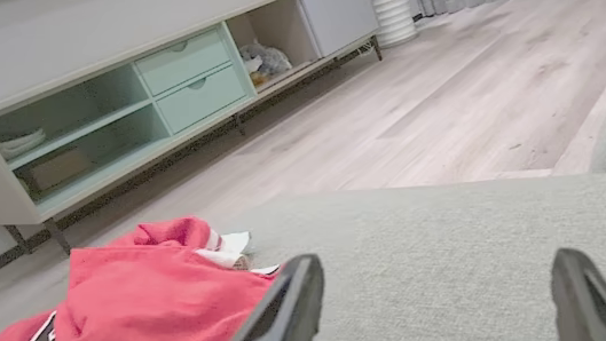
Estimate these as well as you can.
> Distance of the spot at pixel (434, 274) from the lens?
Approx. 31.3 centimeters
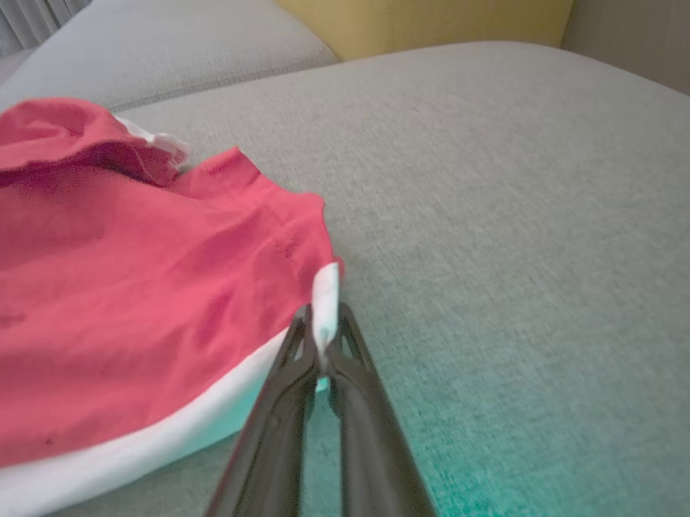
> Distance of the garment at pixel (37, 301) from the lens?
Approx. 12.4 centimeters
